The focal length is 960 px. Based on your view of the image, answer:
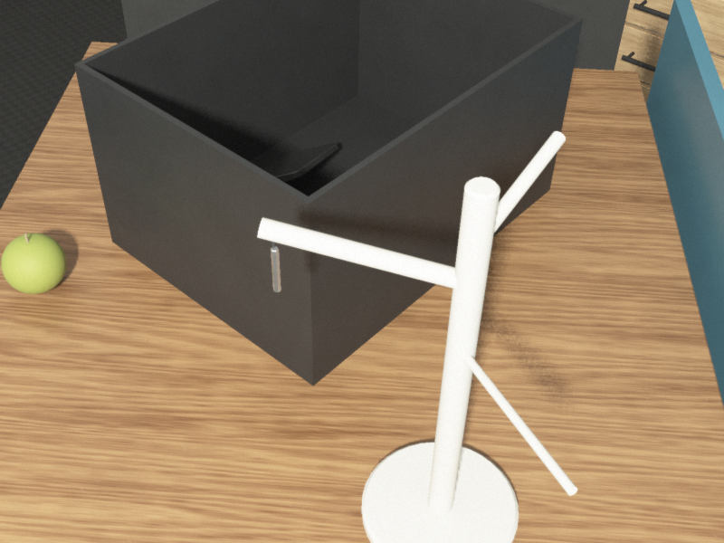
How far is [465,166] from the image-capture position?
920 mm

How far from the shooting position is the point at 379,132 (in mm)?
1189

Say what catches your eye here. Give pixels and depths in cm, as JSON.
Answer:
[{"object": "phone", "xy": [300, 162], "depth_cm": 104.6}]

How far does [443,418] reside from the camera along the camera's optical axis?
0.699m

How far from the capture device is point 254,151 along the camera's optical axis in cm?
114.1

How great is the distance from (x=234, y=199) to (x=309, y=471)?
24.3 cm

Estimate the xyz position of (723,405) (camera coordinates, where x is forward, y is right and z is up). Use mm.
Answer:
(889, 336, -125)

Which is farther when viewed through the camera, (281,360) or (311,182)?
(311,182)

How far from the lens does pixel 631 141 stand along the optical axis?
119.0cm

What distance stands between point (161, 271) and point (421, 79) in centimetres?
39.9

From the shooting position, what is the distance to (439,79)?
44.72 inches

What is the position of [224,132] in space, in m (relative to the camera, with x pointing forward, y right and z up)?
(1.083, -0.155, 0.157)

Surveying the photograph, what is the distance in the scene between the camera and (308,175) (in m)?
1.124

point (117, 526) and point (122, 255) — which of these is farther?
point (122, 255)

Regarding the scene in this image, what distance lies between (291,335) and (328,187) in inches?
6.78

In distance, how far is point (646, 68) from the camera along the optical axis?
2051mm

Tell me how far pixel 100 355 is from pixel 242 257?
0.180 meters

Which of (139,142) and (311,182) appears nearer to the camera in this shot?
(139,142)
